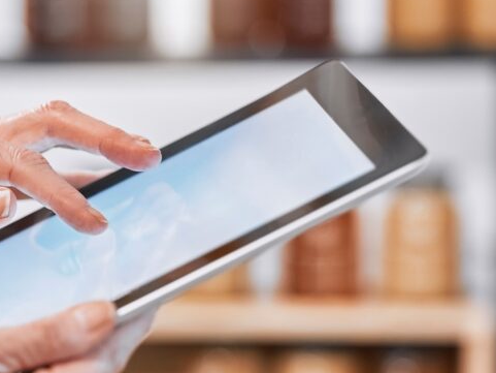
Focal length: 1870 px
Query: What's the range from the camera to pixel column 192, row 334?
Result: ~1.79 metres
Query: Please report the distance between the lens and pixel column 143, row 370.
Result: ~1.85 metres
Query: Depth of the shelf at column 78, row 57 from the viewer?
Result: ~1.76 metres
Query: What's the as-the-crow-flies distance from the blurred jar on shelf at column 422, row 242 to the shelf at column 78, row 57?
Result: ~0.37 metres
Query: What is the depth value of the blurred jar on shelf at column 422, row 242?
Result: ~1.78 metres
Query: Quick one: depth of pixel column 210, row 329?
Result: ~1.79 metres
